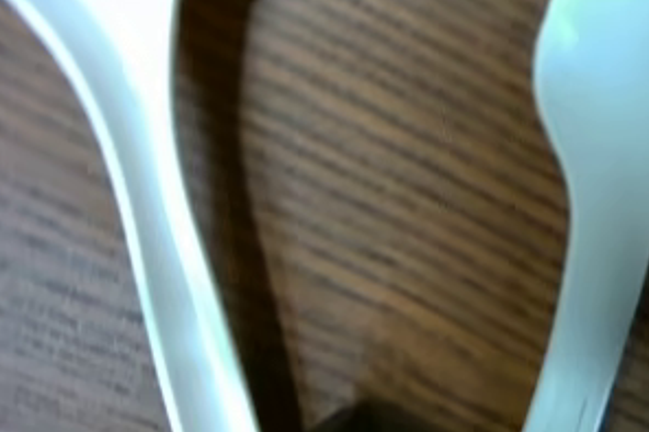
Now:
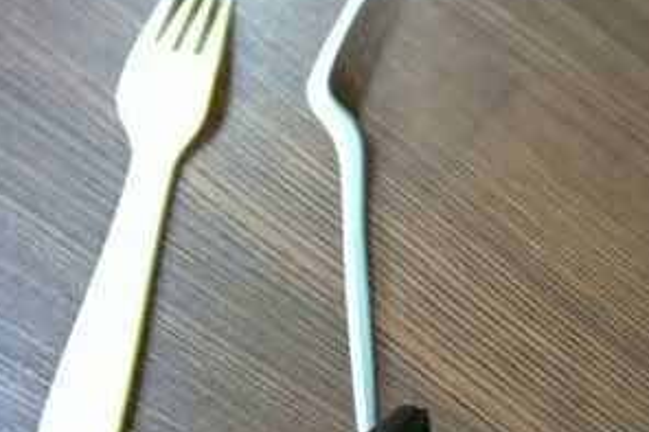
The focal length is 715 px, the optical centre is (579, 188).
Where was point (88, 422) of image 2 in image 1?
out of view
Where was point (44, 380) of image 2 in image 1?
out of view
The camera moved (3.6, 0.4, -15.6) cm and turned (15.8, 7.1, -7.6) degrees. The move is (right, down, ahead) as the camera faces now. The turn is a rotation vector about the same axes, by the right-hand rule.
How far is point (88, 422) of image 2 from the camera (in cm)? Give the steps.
In image 1: out of view, so can't triangulate
Depth by eye ≈ 22.0 cm
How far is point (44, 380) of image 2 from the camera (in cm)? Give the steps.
In image 1: out of view, so can't triangulate
Depth by eye ≈ 22.2 cm
